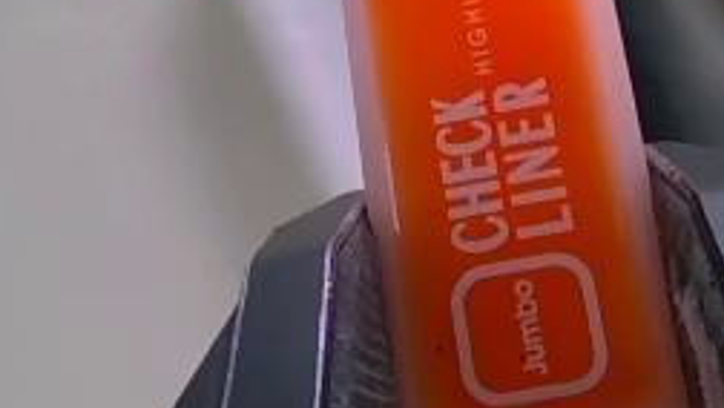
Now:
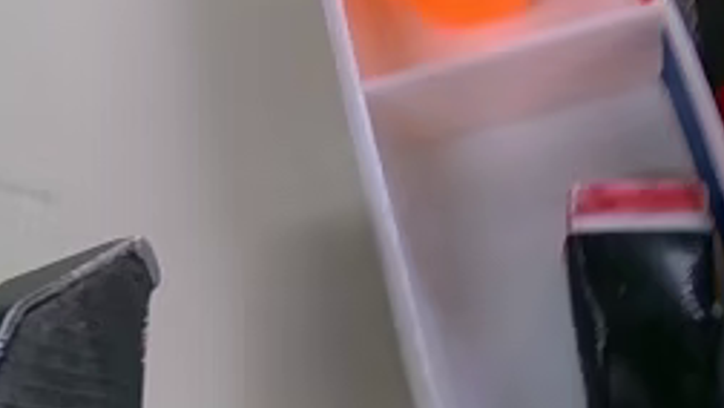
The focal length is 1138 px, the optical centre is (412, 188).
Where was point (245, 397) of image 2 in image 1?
out of view
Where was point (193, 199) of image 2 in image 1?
out of view
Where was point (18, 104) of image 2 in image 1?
out of view
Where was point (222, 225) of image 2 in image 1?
out of view
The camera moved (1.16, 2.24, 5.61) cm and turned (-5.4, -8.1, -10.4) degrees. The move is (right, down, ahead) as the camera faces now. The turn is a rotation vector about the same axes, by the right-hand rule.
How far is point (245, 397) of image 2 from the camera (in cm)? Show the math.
In image 1: out of view, so can't triangulate
Depth by eye ~ 13.1 cm
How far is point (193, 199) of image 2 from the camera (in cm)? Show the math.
In image 1: out of view, so can't triangulate
Depth by eye ~ 14.3 cm
